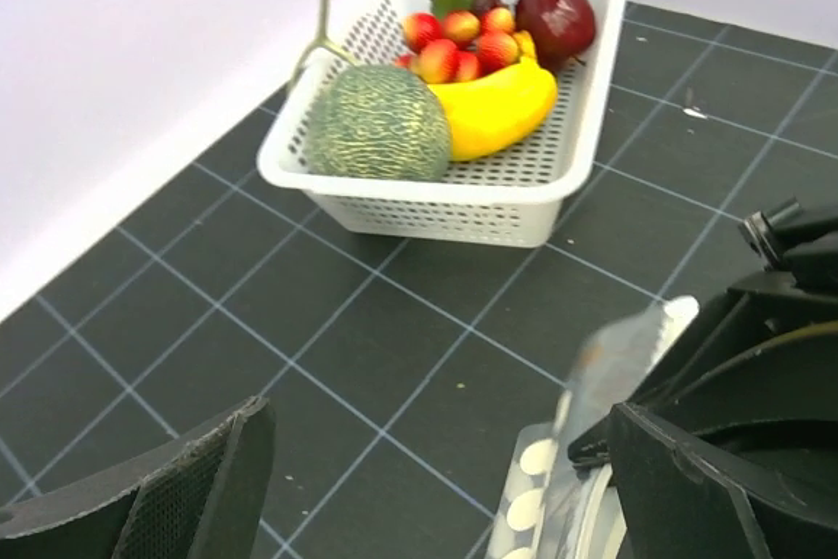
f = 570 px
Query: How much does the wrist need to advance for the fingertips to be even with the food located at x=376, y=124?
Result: 12.3 in
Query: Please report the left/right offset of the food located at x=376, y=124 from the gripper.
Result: 2.0 in left
